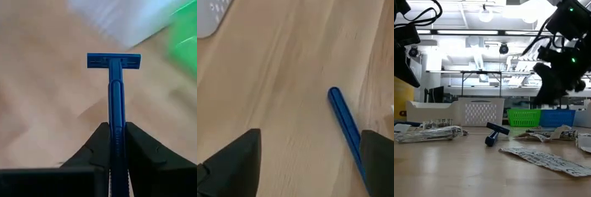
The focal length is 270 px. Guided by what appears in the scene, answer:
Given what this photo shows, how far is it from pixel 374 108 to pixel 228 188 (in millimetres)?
167

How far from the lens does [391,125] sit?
0.207 metres

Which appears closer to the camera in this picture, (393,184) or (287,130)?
(393,184)

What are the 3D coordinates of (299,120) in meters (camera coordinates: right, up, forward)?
(0.003, -0.018, 0.215)

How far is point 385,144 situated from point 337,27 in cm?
17.4

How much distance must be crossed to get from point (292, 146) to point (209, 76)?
97 mm

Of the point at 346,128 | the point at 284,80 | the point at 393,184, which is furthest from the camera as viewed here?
the point at 284,80

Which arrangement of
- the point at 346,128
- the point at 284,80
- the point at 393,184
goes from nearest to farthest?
the point at 393,184, the point at 346,128, the point at 284,80

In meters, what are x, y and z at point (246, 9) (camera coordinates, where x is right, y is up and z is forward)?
(-0.048, 0.086, 0.262)

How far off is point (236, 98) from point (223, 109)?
0.52 inches

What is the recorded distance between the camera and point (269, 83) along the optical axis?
230 mm

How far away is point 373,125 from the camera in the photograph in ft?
0.684

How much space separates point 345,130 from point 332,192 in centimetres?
4.5

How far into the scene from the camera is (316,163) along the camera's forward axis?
0.201 meters

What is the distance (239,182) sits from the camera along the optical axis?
75 millimetres

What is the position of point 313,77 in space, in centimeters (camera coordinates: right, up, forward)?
(1.5, 1.8, 22.9)

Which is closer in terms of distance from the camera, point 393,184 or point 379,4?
point 393,184

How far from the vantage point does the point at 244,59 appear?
0.241 meters

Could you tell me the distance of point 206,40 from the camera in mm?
252

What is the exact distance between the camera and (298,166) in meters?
0.202

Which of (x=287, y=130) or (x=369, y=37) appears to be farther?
(x=369, y=37)

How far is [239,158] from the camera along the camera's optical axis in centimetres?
7.9
